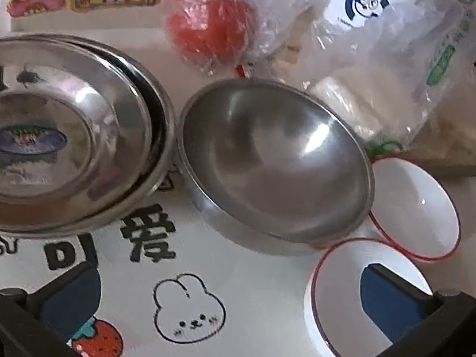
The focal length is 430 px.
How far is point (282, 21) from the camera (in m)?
0.337
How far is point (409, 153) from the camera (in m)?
0.330
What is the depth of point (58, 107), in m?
0.274
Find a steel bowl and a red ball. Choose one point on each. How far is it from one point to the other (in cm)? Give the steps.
Steel bowl: at (278, 175), depth ≈ 25.7 cm
Red ball: at (208, 22), depth ≈ 31.6 cm
Offset across the image ≈ 12.4 cm
Depth offset = 31.6 − 25.7 = 5.9 cm
Straight-line distance = √(offset across the image² + depth offset²) = √(12.4² + 5.9²) = 13.7 cm
